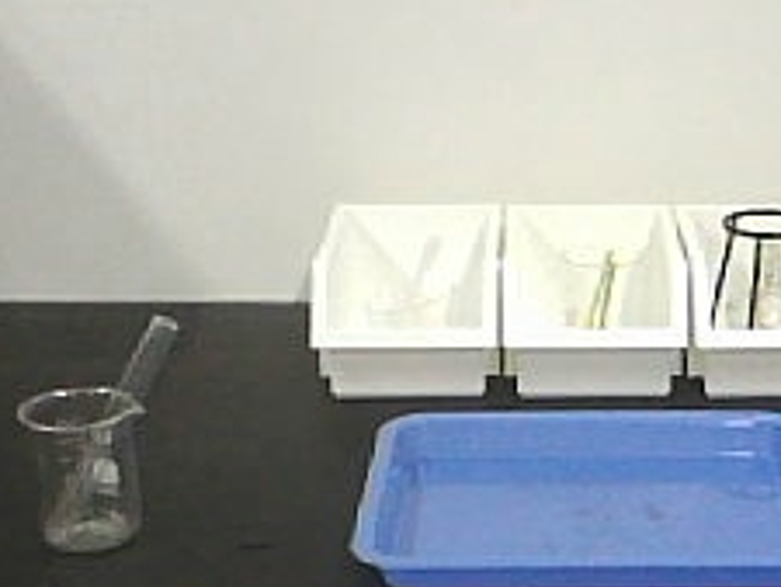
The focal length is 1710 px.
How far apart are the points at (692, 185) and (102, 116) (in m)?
0.563
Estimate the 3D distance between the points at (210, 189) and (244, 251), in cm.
6.6
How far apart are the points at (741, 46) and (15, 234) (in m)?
0.717
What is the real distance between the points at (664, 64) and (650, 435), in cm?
45.3
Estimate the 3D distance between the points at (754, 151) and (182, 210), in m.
0.553
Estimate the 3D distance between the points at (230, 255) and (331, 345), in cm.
29.6
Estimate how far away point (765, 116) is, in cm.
160.8
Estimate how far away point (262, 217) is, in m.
1.634
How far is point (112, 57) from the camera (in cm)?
159.0
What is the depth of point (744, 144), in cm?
163.2
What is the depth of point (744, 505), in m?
1.265
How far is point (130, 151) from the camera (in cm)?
162.6
